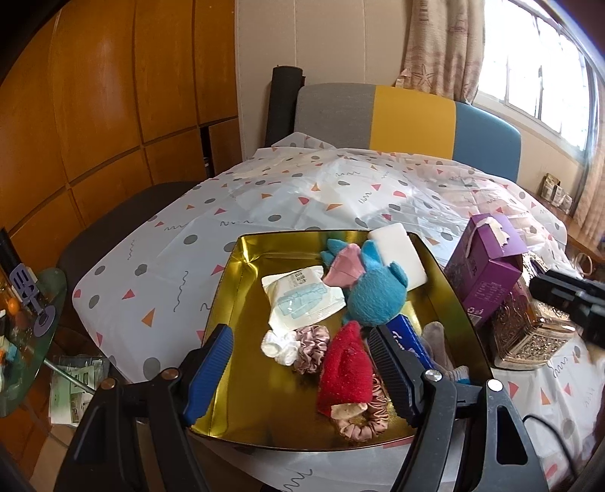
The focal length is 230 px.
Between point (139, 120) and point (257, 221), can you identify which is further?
point (139, 120)

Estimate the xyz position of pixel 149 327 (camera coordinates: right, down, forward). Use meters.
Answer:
(-0.211, 0.089, 0.266)

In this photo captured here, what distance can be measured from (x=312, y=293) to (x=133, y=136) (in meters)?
0.998

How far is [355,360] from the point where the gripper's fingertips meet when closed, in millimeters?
88

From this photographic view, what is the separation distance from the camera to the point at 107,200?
25.47 inches

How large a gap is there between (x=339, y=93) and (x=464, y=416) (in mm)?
1179

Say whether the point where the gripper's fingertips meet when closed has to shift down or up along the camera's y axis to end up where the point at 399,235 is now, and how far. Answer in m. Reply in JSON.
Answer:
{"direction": "up", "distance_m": 0.075}

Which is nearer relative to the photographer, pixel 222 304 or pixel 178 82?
pixel 222 304

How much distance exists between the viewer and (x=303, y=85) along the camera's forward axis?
1006mm

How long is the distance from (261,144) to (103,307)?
4.593 feet

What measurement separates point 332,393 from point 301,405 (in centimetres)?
5.1

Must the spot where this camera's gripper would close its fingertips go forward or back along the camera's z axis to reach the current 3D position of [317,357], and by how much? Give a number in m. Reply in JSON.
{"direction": "forward", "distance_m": 0.073}

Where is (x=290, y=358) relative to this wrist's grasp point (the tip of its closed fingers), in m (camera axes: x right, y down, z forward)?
(-0.009, 0.053, 0.074)

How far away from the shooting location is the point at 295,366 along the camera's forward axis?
211 mm

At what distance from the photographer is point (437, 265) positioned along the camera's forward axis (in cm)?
27.5

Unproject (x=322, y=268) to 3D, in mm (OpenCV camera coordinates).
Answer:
(30, 5, 325)

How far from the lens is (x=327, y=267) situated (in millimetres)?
331

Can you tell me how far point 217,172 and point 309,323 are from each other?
1290 mm

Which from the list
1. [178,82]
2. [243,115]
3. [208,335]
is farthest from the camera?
[243,115]

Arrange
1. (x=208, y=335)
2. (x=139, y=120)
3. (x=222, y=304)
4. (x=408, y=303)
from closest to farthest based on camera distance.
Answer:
1. (x=208, y=335)
2. (x=222, y=304)
3. (x=408, y=303)
4. (x=139, y=120)

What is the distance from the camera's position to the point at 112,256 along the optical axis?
401mm

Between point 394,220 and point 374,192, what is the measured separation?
116mm

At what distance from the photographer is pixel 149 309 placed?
29.1 centimetres

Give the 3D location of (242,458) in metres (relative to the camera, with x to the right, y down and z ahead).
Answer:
(-0.054, 0.181, 0.156)

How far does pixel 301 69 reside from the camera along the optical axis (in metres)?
0.955

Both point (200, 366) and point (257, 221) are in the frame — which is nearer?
point (200, 366)

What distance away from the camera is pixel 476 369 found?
0.172 m
